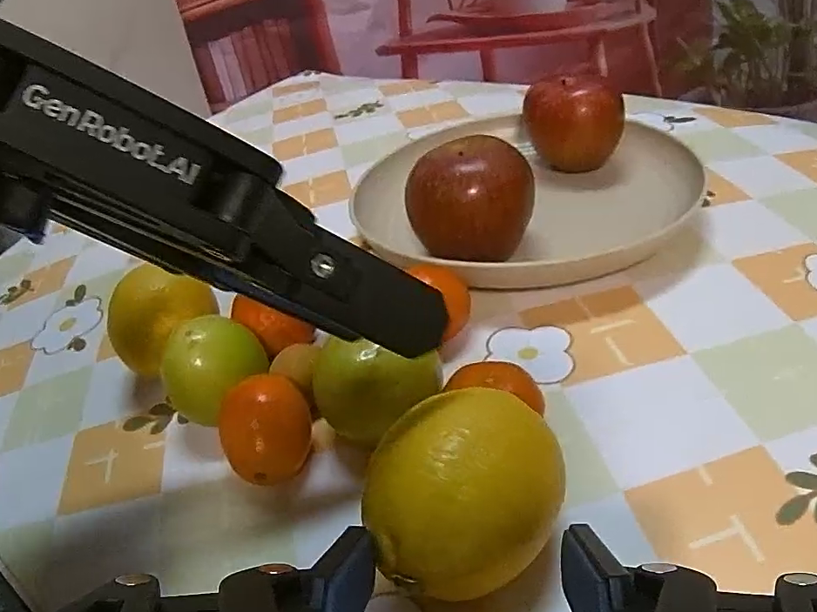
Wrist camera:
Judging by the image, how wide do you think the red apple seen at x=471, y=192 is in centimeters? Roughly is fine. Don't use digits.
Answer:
Six centimetres
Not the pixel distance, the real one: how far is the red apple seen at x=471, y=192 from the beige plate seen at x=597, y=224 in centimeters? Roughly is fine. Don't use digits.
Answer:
Nine centimetres
